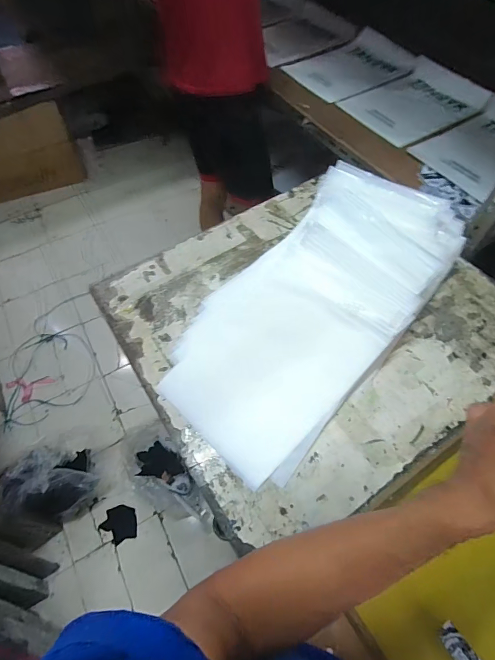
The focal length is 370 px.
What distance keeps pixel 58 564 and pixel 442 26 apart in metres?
1.922

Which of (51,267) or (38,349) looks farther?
(51,267)

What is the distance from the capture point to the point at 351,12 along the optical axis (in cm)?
124.8

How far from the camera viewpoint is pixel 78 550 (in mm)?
1194

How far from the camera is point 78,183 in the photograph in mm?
2128

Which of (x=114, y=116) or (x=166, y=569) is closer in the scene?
(x=166, y=569)

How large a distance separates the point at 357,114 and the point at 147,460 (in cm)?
122.3

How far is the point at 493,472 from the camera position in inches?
11.29

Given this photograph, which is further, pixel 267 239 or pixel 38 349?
pixel 38 349

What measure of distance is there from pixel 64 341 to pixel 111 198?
2.889 ft

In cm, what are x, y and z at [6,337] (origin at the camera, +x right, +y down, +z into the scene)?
(-104.8, 3.5, 161.3)

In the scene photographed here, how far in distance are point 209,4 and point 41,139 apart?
1.378 metres

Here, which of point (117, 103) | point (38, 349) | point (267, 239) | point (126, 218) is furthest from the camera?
point (117, 103)

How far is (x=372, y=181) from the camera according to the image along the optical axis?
30.78 inches

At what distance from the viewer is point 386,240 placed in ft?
2.310

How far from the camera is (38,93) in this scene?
197.9 centimetres

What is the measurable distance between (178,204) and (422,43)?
4.617ft

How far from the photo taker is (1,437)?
4.496 feet

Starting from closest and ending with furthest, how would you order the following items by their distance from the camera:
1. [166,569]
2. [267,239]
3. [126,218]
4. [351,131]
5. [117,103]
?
[267,239], [351,131], [166,569], [126,218], [117,103]

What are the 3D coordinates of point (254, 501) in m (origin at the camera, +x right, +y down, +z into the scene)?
(0.011, 0.261, 0.566)

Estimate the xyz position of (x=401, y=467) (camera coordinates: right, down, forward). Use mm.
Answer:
(244, 218, 588)

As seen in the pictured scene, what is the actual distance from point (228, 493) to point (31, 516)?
0.879 m

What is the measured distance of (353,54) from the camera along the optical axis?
1210 millimetres
